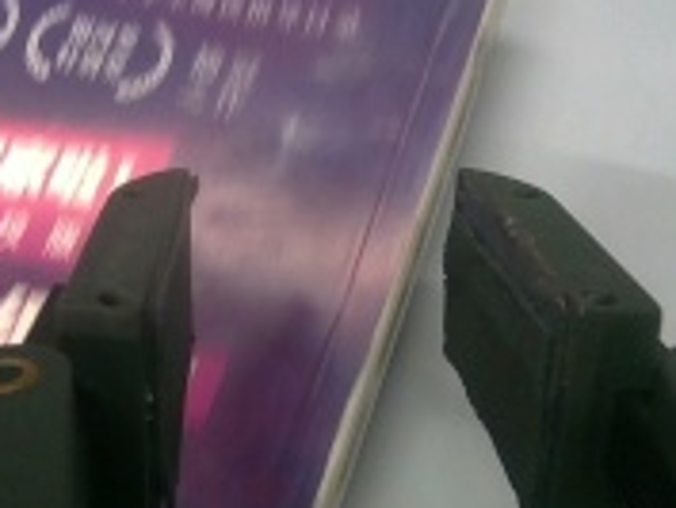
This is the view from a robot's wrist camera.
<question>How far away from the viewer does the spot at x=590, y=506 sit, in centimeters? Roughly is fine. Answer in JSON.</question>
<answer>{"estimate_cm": 8}</answer>
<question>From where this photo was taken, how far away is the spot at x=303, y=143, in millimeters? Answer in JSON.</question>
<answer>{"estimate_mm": 128}</answer>
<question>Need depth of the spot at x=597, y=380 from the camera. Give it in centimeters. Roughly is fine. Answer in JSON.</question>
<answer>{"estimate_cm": 8}</answer>
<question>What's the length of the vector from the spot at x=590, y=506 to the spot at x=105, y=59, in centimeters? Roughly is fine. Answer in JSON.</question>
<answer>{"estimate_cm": 10}</answer>
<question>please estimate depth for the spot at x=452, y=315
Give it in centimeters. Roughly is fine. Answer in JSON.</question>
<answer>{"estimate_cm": 10}</answer>
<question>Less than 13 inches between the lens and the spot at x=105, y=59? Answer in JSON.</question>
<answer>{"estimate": true}</answer>
